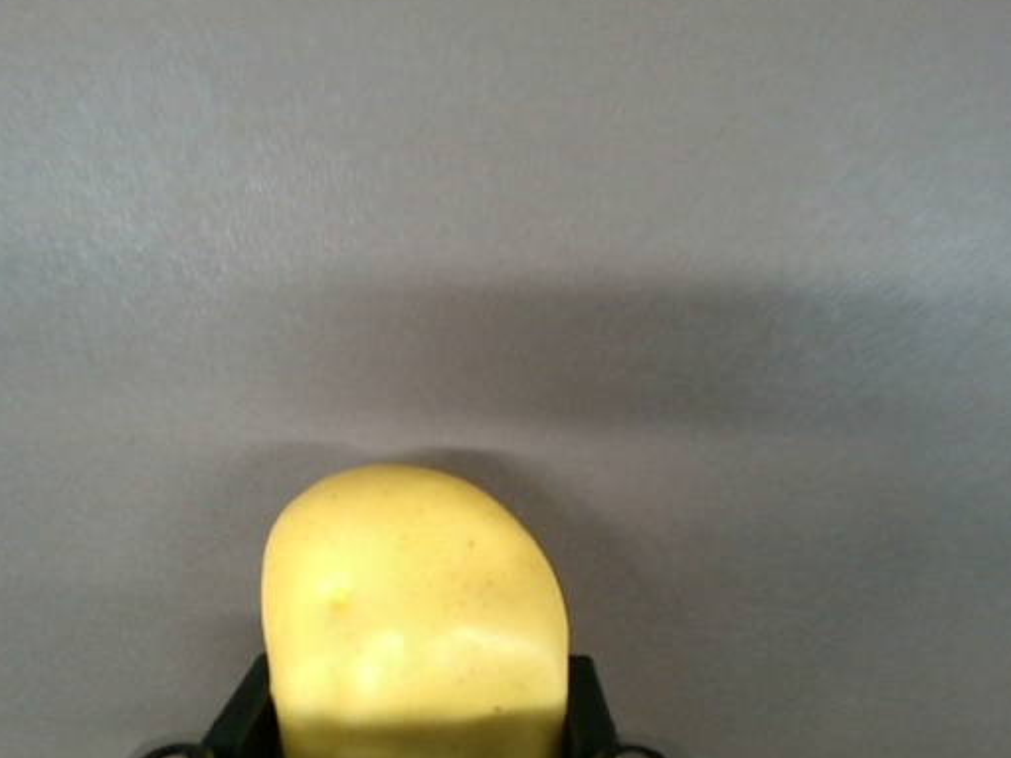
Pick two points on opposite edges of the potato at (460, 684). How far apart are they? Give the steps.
True size ≈ 5.1 cm
Endpoints: (272, 684), (564, 684)
Apparent size = 564 − 272 = 292 px
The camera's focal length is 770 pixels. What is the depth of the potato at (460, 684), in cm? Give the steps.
Distance = focal length × true size ÷ apparent size = 770 × 5.1 ÷ 292 = 13.4 cm
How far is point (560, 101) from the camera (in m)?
0.151
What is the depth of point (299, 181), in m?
0.154
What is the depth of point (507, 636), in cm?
13.0
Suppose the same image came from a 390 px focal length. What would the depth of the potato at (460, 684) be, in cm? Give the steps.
Distance = focal length × true size ÷ apparent size = 390 × 5.1 ÷ 292 = 6.8 cm
